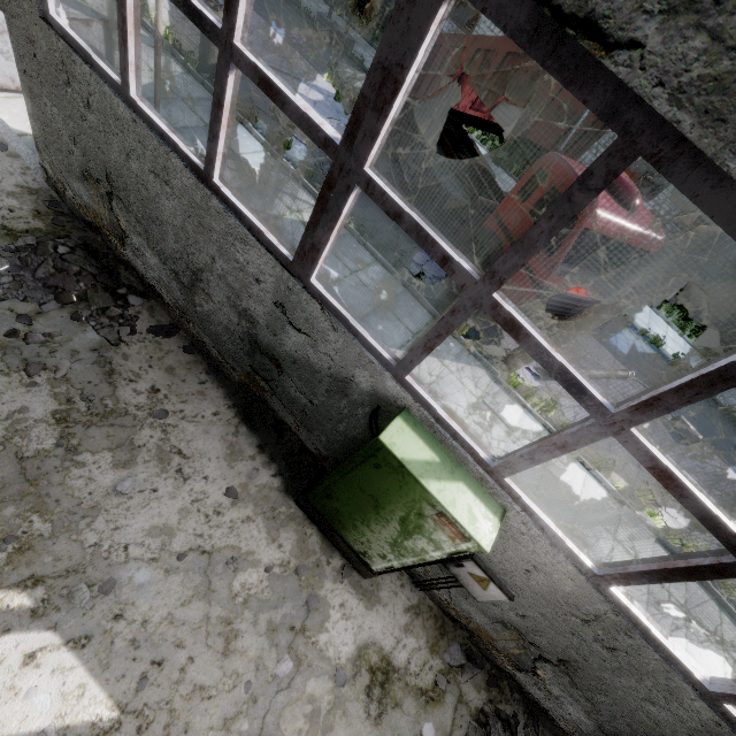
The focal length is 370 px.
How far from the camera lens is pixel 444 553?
3602mm

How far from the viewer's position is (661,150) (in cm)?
176

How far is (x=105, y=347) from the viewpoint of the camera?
5.02m

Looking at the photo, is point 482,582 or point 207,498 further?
point 207,498

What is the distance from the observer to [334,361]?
3.90 m

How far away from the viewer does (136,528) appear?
164 inches

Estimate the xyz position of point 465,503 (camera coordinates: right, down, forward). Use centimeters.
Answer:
(87, 122, 331)

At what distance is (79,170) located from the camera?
199 inches

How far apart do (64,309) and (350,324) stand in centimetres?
427

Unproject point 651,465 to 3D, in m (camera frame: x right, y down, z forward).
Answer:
(1.94, 0.67, 2.52)

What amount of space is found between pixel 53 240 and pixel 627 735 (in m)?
9.60

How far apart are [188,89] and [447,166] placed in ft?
23.0

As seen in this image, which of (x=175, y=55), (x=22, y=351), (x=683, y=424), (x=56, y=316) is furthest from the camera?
(x=683, y=424)

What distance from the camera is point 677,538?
8336 mm

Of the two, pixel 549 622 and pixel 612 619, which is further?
pixel 549 622

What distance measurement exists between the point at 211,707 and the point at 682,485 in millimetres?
4698

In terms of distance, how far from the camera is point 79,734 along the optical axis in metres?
3.25

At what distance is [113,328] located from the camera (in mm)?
5199

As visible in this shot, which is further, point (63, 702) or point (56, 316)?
point (56, 316)

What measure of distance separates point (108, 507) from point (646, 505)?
35.6 ft

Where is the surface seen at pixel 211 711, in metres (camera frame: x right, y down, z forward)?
(-1.58, 3.45, 3.69)

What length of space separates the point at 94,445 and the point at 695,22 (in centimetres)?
591

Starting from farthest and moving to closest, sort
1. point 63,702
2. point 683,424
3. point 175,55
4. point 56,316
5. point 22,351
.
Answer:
point 683,424, point 175,55, point 56,316, point 22,351, point 63,702
